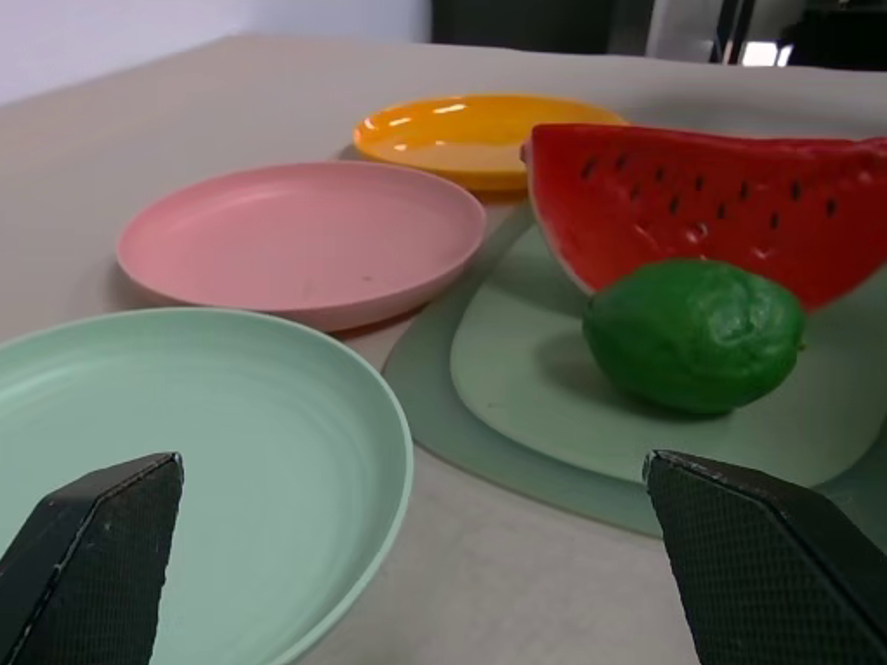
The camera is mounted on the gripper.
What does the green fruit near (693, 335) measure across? 6.7 cm.
